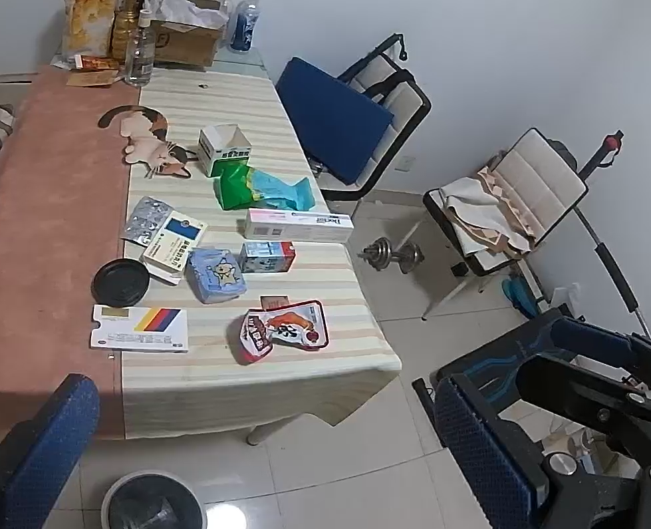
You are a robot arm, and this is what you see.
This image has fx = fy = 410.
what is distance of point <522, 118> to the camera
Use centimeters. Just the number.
178.8
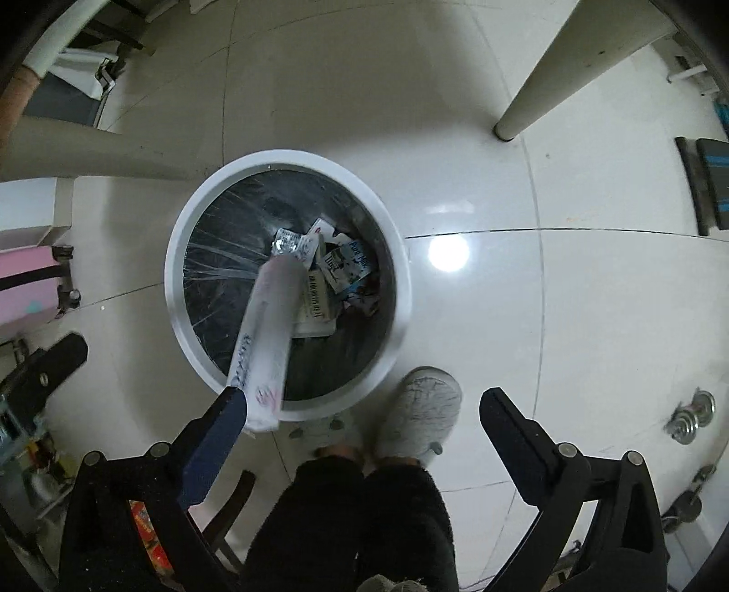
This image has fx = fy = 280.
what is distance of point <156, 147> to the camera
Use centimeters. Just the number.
46.2
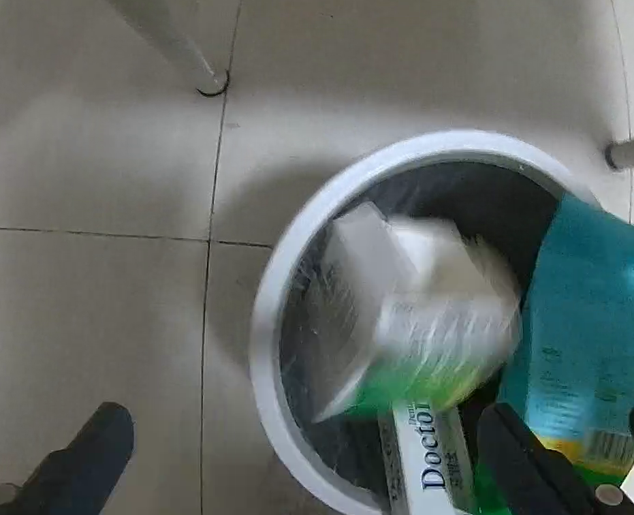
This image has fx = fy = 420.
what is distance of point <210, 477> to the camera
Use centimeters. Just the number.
47.9
